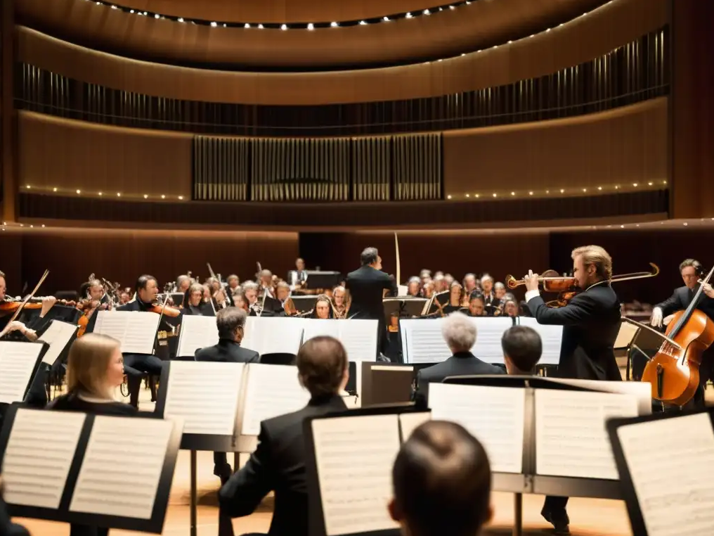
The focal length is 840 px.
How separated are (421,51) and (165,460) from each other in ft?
50.2

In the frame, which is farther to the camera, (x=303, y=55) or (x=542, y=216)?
(x=303, y=55)

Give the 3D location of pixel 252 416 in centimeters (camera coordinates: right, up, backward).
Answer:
(-51, -72, -411)

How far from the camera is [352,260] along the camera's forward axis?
59.2 feet

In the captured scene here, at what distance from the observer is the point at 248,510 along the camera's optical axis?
2860 mm

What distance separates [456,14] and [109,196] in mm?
7405

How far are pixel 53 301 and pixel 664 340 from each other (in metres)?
5.19

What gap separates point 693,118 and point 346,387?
6756 millimetres

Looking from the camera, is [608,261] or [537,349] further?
[608,261]

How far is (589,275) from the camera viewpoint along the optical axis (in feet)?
15.7

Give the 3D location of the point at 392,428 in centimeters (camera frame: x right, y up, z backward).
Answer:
(12, -55, -288)

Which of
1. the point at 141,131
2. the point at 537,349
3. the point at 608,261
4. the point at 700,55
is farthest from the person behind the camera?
the point at 141,131

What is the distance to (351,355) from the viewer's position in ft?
22.0

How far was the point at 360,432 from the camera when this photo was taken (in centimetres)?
280

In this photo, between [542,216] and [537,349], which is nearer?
[537,349]

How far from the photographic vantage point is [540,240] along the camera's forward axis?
1639cm

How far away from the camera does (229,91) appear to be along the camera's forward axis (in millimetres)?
17825

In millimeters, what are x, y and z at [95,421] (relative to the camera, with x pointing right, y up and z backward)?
(-943, -555, -3038)

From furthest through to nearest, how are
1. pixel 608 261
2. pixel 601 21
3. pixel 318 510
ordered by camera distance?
pixel 601 21, pixel 608 261, pixel 318 510

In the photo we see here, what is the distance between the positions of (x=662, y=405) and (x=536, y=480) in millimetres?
4047

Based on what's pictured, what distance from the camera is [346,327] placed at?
22.0 ft

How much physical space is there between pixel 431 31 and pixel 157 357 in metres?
10.6

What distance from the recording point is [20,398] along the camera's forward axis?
4.93 metres
